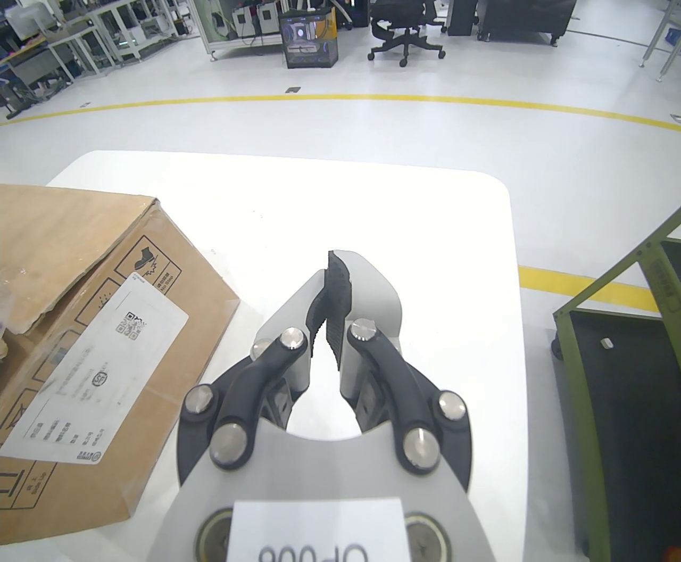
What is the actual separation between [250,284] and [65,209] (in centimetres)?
19.0

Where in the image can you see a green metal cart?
(628,346)

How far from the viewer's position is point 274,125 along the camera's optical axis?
1.813 metres

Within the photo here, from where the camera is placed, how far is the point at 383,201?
38.6 centimetres

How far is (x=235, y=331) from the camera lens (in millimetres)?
299

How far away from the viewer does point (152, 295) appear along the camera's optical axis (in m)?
0.201

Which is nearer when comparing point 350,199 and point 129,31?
point 350,199

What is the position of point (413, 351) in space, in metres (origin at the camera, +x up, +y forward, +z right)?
(-0.083, 0.261, 0.084)

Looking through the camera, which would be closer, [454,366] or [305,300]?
[305,300]

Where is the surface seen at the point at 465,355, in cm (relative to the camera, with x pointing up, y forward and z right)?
(-8.5, 25.1, 13.5)

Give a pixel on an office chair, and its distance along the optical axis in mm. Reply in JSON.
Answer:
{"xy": [408, 33], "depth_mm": 2127}

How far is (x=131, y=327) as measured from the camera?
189mm

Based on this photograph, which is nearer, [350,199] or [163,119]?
[350,199]

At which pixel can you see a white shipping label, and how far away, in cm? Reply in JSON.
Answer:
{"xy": [102, 373], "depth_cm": 17.3}

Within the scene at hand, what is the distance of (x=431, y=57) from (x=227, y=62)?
216.3 centimetres

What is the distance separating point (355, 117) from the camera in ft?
5.753

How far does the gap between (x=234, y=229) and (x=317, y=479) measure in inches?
15.28

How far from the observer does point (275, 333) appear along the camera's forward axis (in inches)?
3.58

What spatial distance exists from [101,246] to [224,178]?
0.350m

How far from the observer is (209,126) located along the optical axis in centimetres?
192.4
